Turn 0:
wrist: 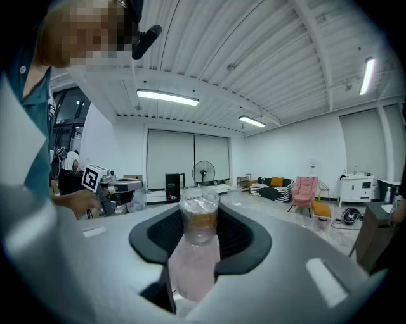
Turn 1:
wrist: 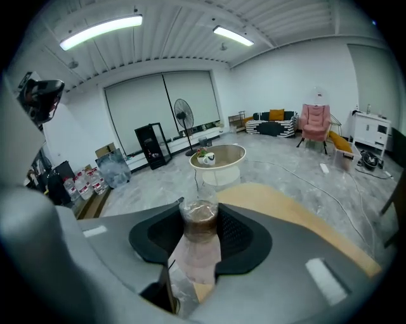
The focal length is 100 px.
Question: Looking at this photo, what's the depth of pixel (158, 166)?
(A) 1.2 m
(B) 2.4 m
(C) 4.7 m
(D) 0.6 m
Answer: (B) 2.4 m

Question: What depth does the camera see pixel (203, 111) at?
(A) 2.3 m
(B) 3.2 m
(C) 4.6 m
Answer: (B) 3.2 m

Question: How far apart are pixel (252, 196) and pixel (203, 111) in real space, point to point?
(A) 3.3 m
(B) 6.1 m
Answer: (A) 3.3 m

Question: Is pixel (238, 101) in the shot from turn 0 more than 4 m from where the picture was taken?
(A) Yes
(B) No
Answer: (B) No

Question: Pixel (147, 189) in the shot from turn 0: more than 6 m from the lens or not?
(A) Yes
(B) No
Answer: (B) No

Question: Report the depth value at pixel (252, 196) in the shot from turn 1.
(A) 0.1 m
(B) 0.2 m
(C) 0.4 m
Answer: (C) 0.4 m

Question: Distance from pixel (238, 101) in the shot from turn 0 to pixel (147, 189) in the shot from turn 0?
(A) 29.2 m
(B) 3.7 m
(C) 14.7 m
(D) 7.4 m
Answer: (B) 3.7 m

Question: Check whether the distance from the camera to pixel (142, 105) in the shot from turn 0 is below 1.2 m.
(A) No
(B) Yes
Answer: (A) No

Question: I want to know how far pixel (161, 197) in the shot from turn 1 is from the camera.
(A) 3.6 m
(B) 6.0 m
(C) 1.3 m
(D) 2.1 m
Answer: (C) 1.3 m

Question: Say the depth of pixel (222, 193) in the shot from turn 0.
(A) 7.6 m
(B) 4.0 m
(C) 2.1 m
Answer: (B) 4.0 m

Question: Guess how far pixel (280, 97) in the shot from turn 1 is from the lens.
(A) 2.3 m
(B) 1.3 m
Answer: (A) 2.3 m

